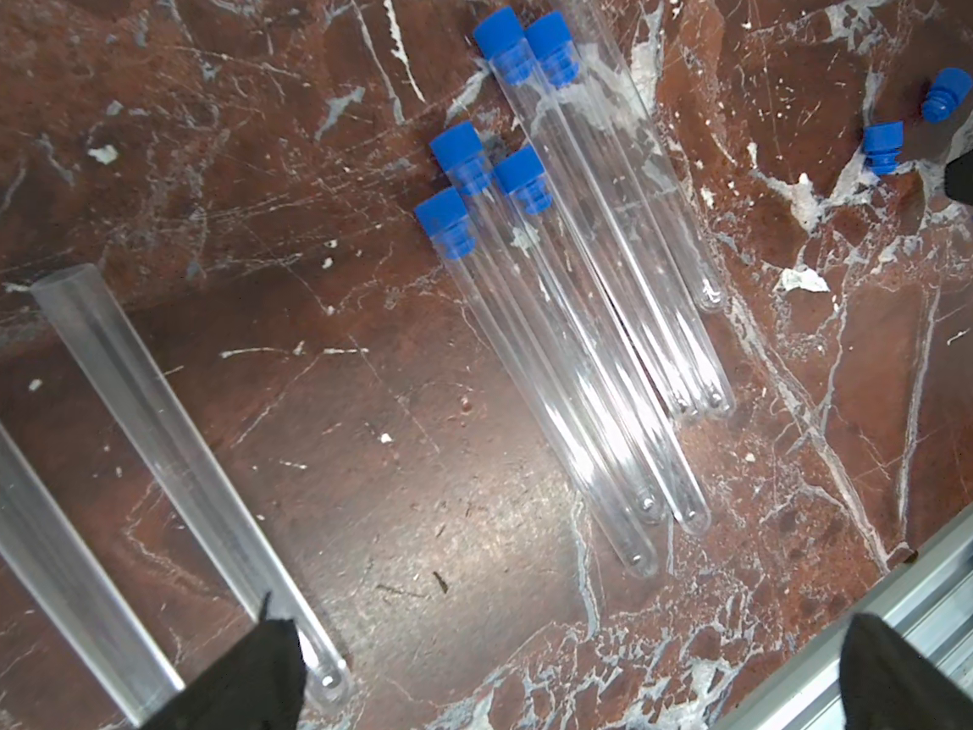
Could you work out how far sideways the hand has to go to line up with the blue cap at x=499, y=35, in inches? Left 1 in
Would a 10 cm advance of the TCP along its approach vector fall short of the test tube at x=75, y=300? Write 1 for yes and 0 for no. 0
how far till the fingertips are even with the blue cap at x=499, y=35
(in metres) 0.15 m
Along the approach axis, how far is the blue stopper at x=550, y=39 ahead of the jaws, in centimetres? 15 cm
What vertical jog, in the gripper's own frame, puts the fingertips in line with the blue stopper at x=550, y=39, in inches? Up 3 in
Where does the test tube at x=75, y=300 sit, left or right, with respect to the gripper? Left
